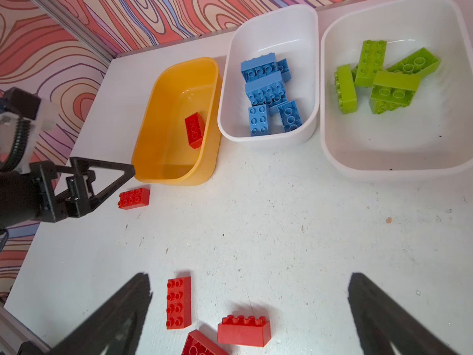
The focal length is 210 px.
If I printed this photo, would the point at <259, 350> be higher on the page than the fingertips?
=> No.
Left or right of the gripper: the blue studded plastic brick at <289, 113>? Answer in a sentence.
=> In this image, the blue studded plastic brick at <289, 113> sits on the gripper's right.
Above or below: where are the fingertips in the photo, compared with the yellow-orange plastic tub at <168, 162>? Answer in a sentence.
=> In the photo, the fingertips are below the yellow-orange plastic tub at <168, 162>.
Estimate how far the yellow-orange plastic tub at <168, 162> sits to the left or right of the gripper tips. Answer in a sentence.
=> To line the gripper up with the yellow-orange plastic tub at <168, 162>, it needs to move 16.3 centimetres to the left.
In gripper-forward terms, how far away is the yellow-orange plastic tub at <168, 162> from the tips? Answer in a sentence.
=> The approach-axis offset between the TCP and the yellow-orange plastic tub at <168, 162> is 35.1 centimetres.
